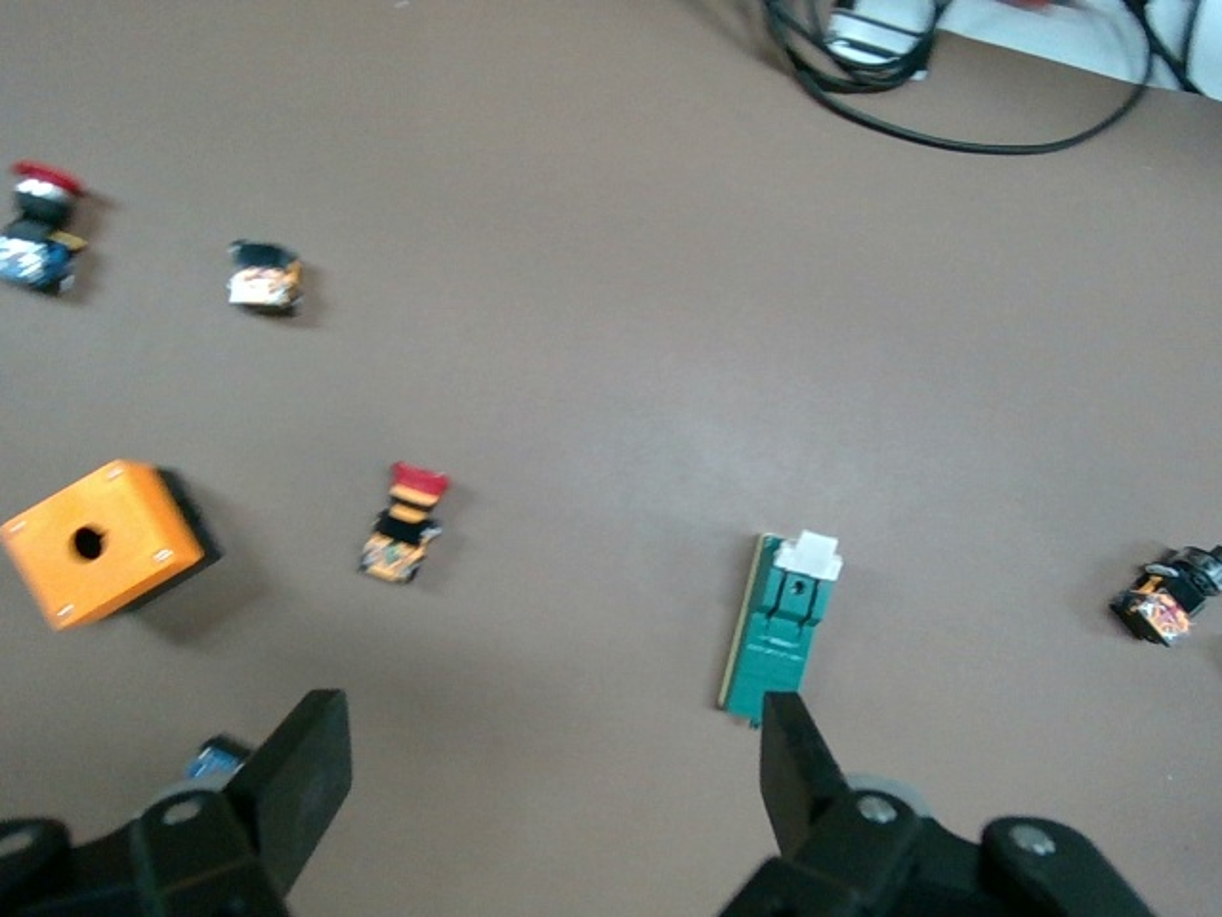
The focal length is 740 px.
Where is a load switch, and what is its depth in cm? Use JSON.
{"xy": [781, 625], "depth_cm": 48.0}
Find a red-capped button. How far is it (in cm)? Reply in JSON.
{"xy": [405, 526], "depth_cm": 48.0}
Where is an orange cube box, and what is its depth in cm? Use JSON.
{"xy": [98, 543], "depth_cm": 45.2}
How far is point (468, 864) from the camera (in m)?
0.491
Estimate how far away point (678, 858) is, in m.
0.497
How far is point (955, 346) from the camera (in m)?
0.531
